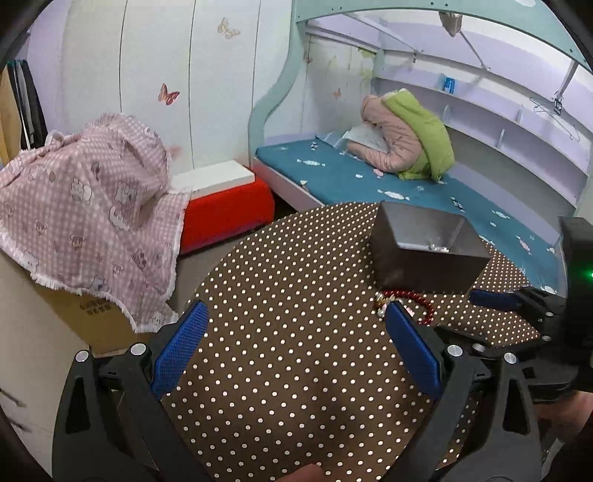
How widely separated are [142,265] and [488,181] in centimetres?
200.6

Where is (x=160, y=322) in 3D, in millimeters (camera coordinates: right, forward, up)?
(-494, 676, -301)

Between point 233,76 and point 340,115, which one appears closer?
point 233,76

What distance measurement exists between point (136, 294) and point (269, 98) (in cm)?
131.4

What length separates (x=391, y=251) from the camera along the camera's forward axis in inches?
8.73

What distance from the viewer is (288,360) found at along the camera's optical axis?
0.181 meters

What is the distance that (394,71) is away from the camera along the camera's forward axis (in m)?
1.416

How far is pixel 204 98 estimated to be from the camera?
104.0 cm

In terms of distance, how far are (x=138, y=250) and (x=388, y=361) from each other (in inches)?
27.61

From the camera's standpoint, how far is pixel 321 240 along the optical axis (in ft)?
1.040

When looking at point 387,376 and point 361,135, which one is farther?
point 361,135

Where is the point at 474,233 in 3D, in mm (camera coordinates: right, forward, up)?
(243, 242, 7)

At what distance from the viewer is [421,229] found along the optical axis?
0.969 feet

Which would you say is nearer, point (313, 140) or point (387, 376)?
point (387, 376)

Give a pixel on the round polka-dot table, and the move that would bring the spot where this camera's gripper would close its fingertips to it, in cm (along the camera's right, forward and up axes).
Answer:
(289, 267), offset (-0.8, 14.1, 0.0)

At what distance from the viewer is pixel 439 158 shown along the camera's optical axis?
113.2 centimetres

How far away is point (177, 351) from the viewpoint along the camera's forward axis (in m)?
0.074

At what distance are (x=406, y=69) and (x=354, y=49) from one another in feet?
1.501
